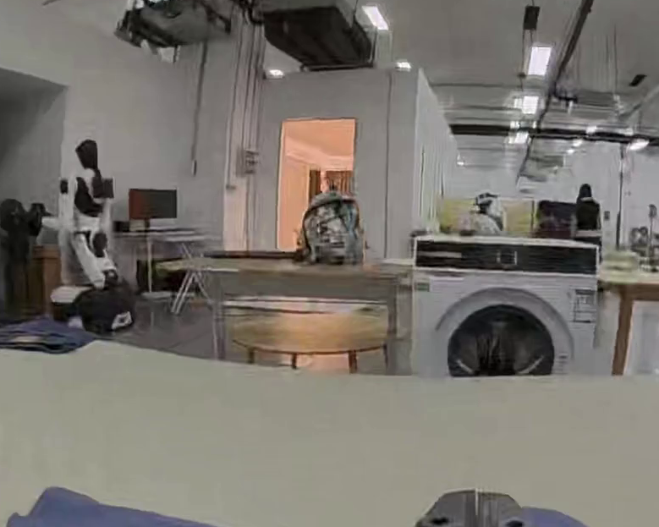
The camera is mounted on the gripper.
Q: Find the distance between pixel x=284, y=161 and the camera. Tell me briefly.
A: It's about 709 centimetres away.
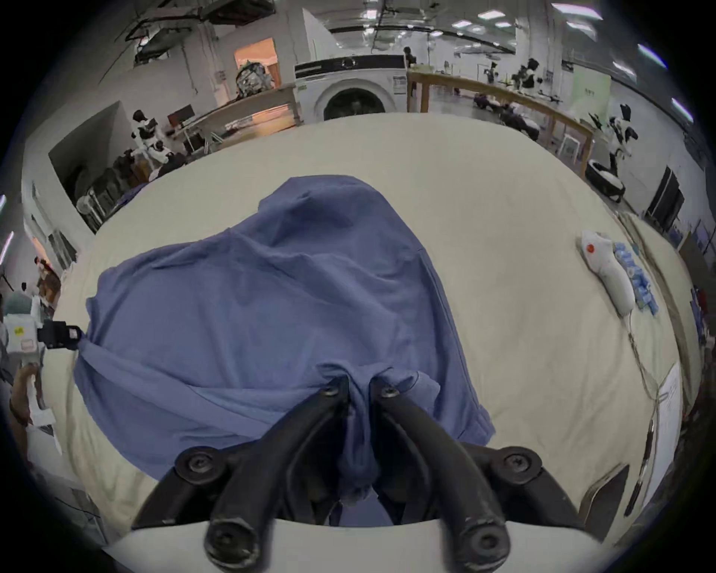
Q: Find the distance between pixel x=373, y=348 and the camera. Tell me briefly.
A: It's about 18 centimetres away.
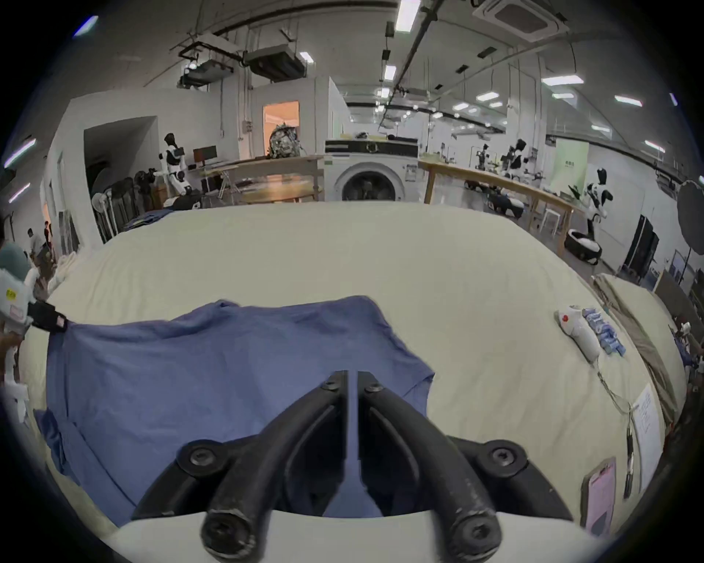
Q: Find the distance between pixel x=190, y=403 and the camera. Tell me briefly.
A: It's about 16 centimetres away.
